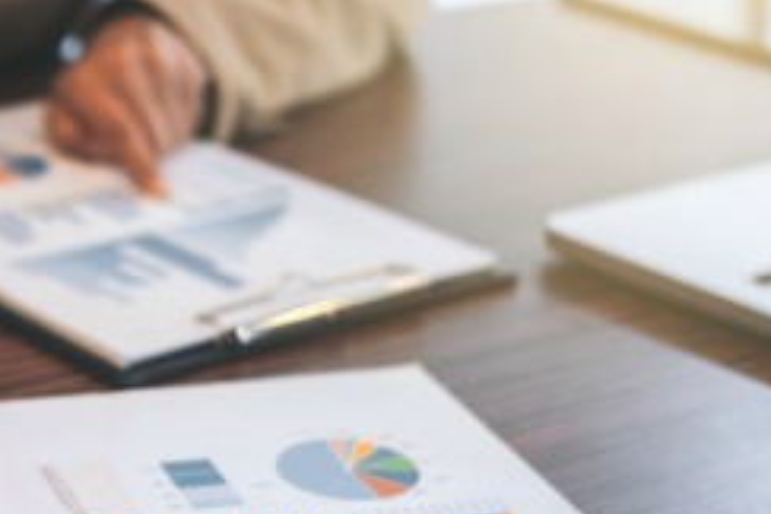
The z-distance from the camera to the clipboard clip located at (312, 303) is 1.2 meters.
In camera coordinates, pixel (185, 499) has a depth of 1.1 meters.
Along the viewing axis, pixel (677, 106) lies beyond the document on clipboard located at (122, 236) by 0.3 meters.
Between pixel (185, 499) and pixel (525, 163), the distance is 0.5 meters.
